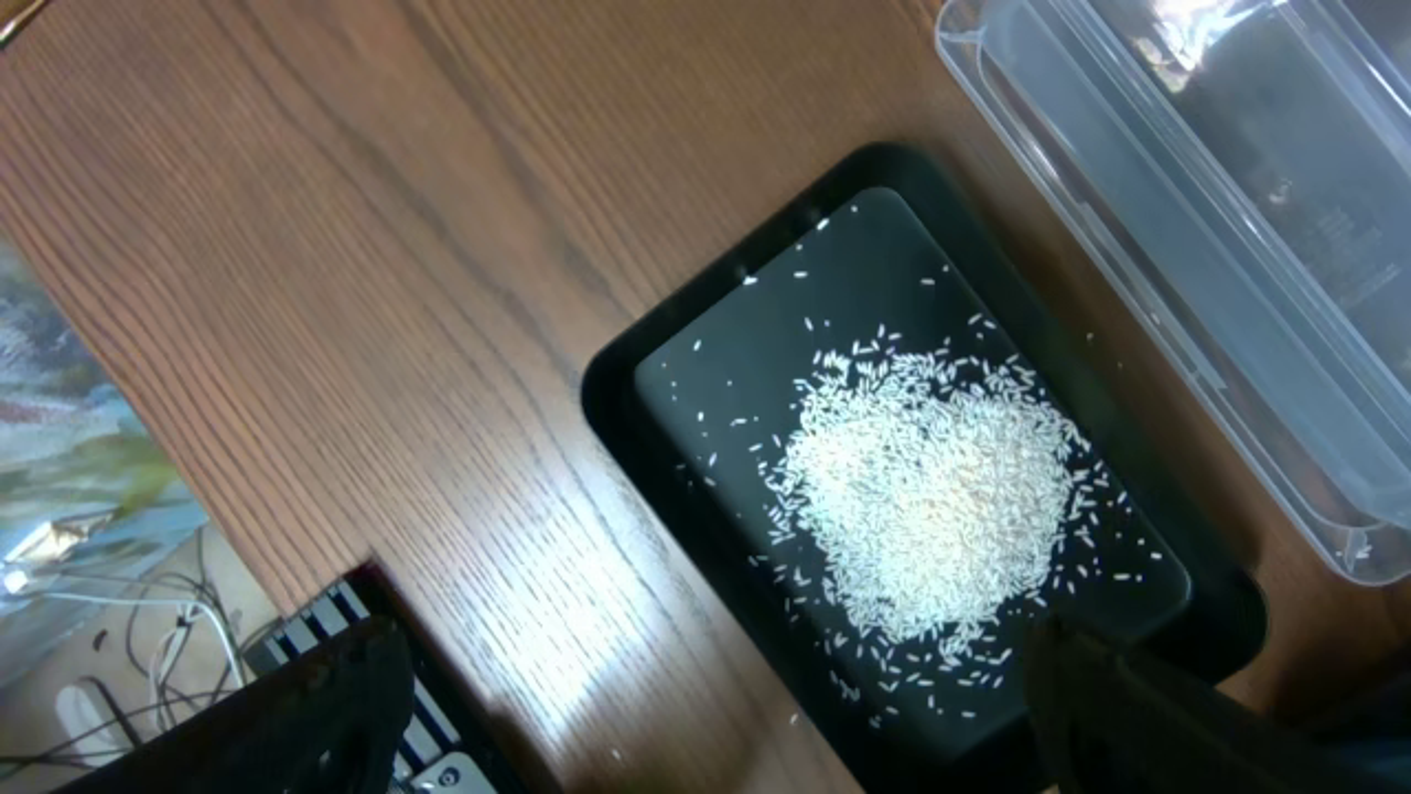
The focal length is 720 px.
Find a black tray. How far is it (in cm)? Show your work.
Pixel: (874, 254)
Edge pixels: (750, 634), (1092, 376)
Apparent size = √((1092 − 750)² + (634 − 376)²) = 428 px
Actual size ≈ 20.4 cm
Distance from the camera = focal length × actual size ÷ apparent size = 720 × 20.4 ÷ 428 = 34.3 cm
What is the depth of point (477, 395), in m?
0.374
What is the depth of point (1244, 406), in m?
0.327
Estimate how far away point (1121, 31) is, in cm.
32.1
